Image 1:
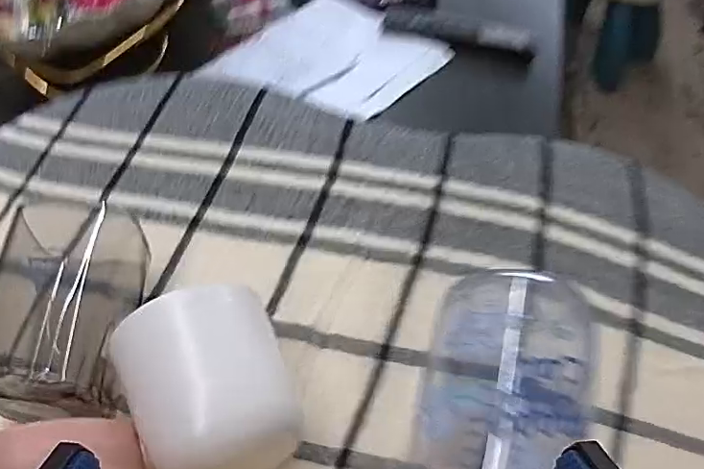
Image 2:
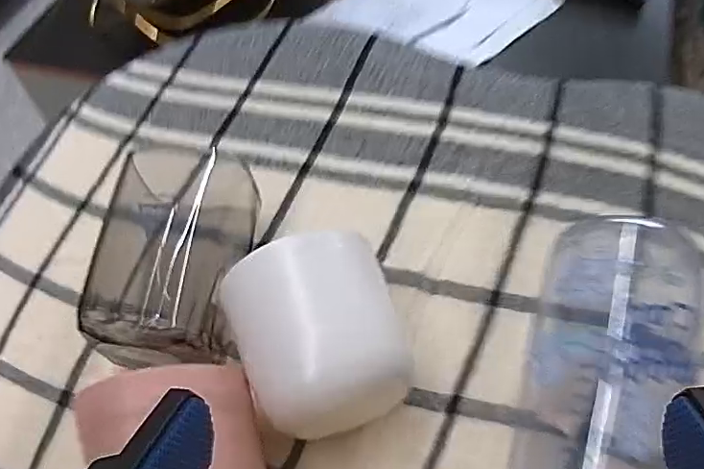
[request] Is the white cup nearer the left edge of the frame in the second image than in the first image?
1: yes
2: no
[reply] 2
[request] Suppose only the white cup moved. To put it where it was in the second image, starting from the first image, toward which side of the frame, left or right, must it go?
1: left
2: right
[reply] 2
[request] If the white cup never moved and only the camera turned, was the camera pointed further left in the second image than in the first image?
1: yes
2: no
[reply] 1
